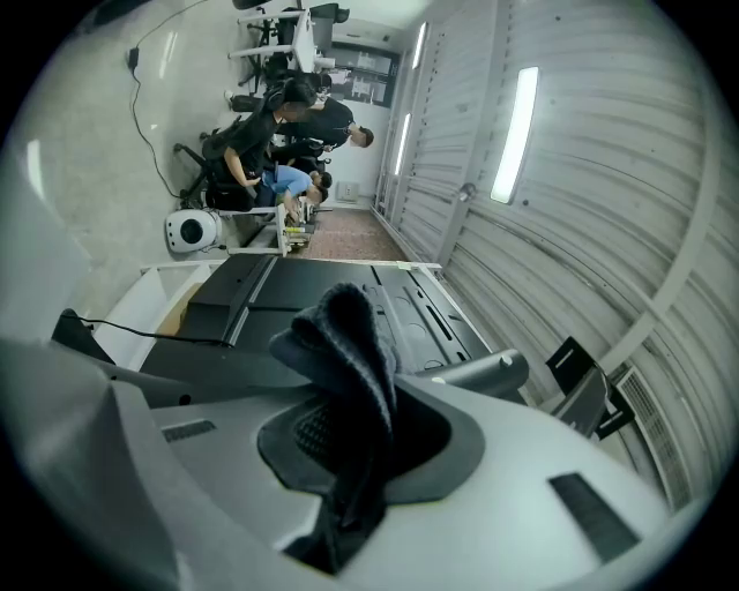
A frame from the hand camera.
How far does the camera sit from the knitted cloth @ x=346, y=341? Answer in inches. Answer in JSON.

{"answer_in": 3.0}

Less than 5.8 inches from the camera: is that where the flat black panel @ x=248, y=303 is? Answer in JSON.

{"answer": false}

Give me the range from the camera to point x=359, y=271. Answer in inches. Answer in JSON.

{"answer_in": 21.4}

